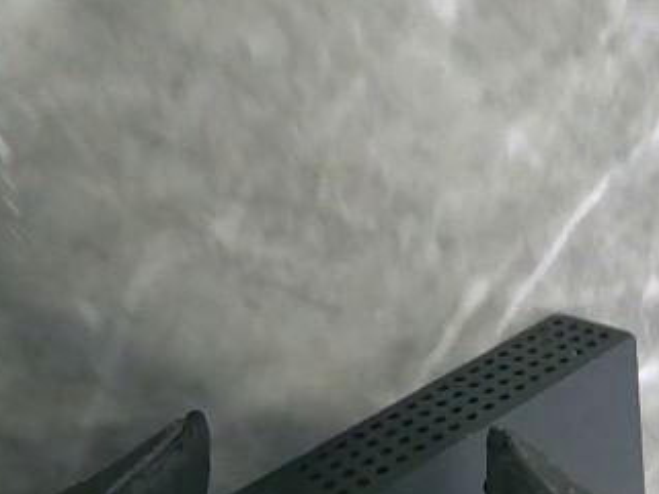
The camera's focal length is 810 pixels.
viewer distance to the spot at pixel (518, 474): 11.5 centimeters
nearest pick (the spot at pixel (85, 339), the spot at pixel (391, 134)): the spot at pixel (85, 339)
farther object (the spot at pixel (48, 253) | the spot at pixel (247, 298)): the spot at pixel (247, 298)
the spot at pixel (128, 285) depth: 14.6 centimeters
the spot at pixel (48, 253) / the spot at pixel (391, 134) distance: 7.4 centimeters
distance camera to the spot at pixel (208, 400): 15.8 centimeters
